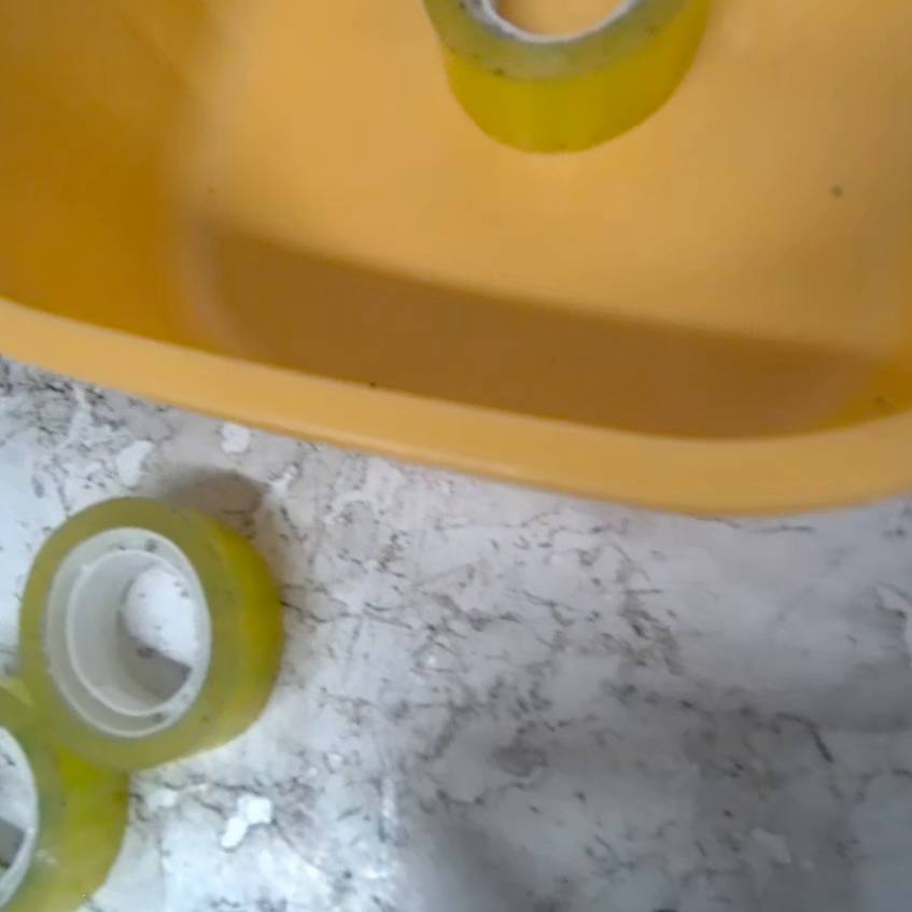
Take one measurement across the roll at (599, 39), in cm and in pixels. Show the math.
Real span ≈ 4.5 cm
Edge pixels: (438, 39), (700, 39)
Span in the image = 700 - 438 = 262 px
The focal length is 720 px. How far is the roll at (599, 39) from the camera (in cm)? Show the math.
Depth = focal length * real span / span in the image = 720 * 4.5 / 262 = 12.4 cm
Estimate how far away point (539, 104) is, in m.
0.127
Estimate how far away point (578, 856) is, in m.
0.126
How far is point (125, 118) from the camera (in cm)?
13.7
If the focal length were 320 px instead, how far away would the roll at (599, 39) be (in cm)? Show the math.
Depth = focal length * real span / span in the image = 320 * 4.5 / 262 = 5.5 cm
